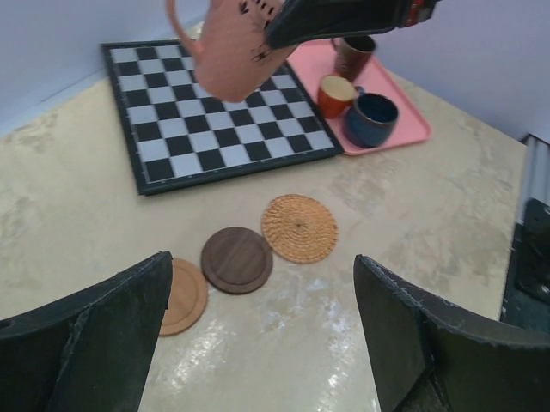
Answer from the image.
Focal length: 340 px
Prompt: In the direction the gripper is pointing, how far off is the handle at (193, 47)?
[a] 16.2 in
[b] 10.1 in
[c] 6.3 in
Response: c

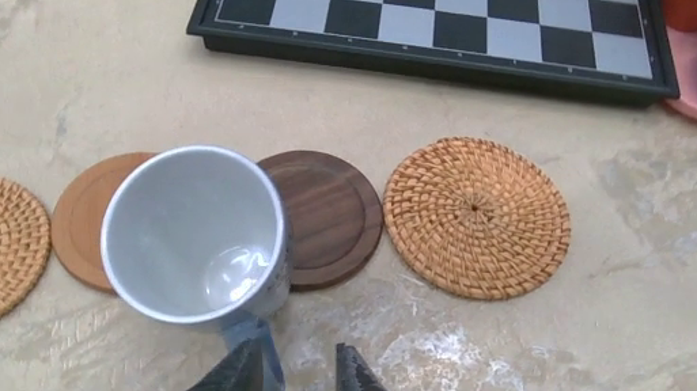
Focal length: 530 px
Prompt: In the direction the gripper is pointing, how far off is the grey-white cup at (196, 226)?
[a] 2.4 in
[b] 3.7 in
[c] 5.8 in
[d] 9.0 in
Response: b

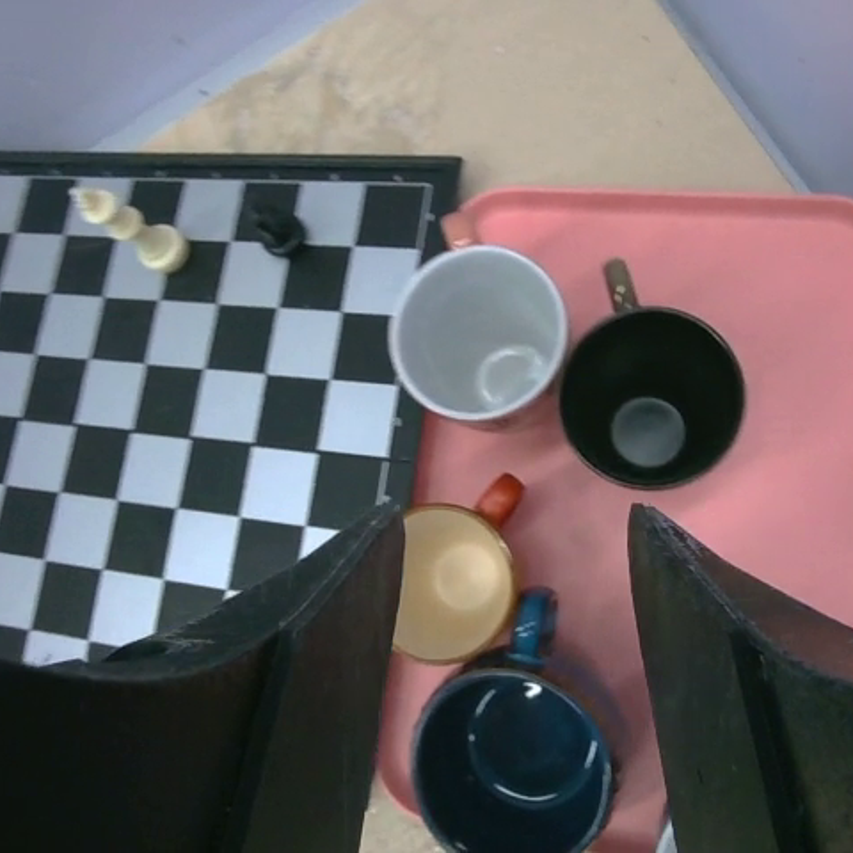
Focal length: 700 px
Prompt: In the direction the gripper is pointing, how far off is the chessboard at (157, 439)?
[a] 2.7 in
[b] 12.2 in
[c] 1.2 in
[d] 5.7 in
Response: d

